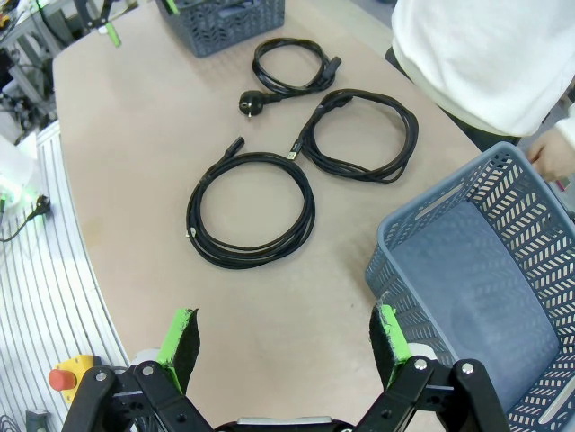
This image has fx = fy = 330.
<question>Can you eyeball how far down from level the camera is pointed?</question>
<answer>~66°</answer>
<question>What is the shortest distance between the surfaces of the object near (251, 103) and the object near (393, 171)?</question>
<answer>~2.4 centimetres</answer>
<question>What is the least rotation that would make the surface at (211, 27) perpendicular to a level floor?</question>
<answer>~0°</answer>
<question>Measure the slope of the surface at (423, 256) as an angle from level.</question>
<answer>~0°</answer>
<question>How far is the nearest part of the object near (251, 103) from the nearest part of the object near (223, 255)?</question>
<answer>~4.8 centimetres</answer>
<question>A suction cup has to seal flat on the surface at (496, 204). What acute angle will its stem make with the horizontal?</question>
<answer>~2°</answer>
